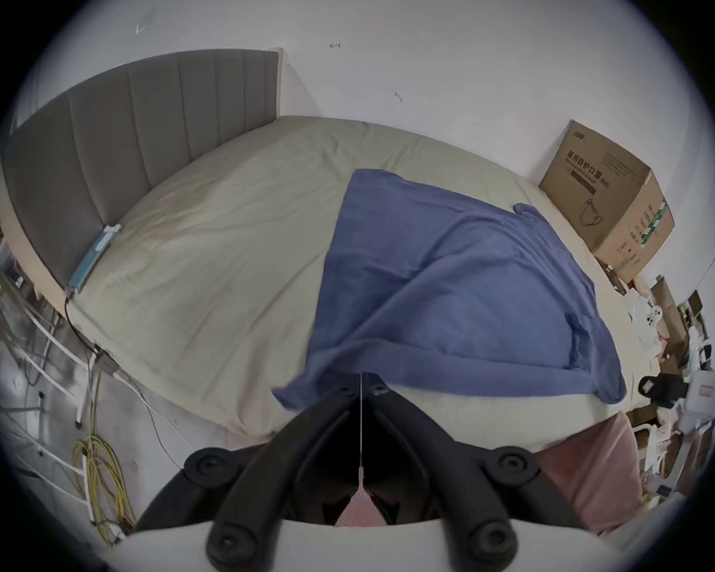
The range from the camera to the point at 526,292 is 30.4 cm.
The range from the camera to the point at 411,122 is 84.8 cm.
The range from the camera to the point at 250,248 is 26.3 cm.
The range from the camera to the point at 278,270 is 24.7 cm.
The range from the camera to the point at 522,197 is 62.5 cm.
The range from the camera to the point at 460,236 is 34.5 cm.
